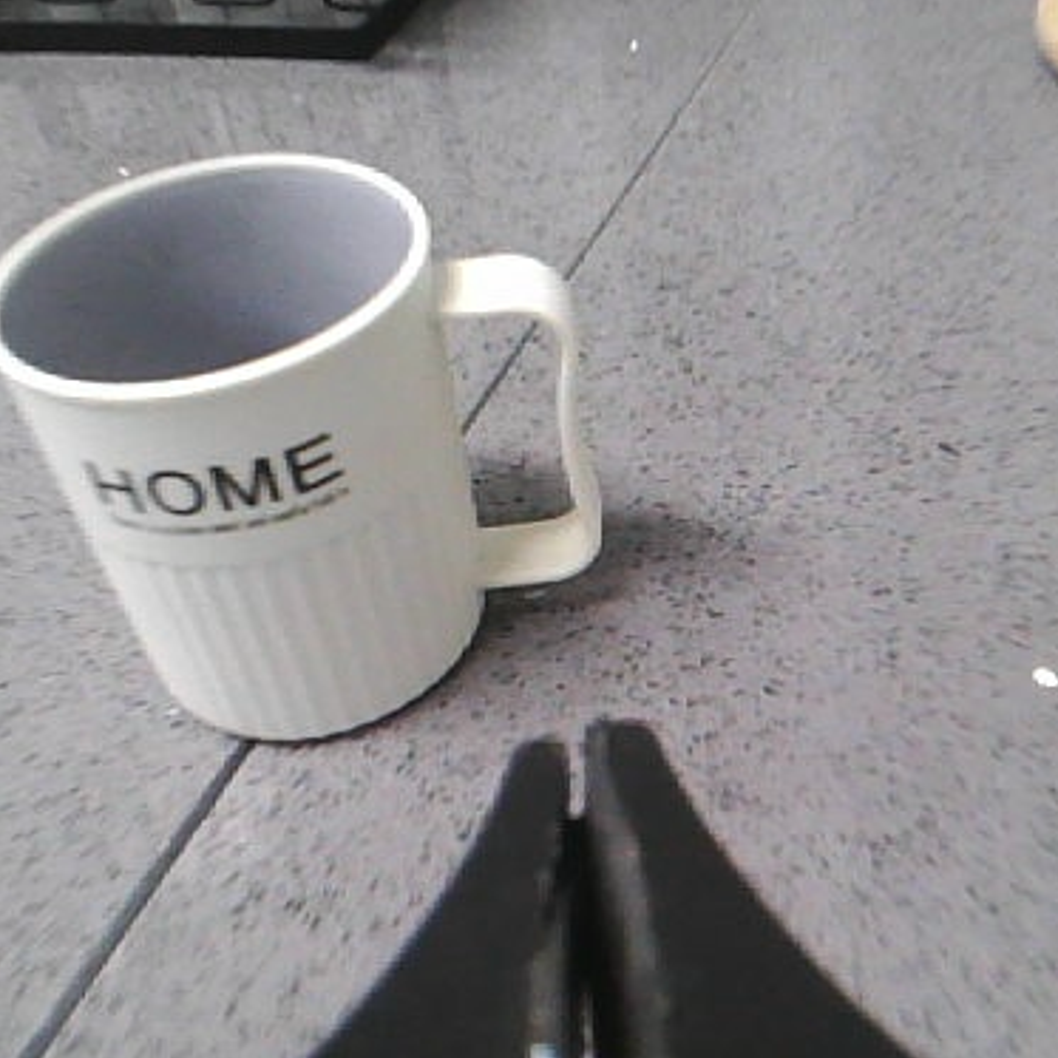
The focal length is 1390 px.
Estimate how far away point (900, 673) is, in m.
0.290
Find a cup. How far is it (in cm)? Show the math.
Position in the image: (216, 338)
Edges: (189, 164), (458, 657)
Size in the image = sqrt((458 - 189)^2 + (657 - 164)^2) = 562 px
True size: about 11.5 cm
Distance from the camera = focal length * true size / size in the image = 1390 * 11.5 / 562 = 28.4 cm
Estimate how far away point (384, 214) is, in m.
0.268
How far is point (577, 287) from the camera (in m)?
0.418
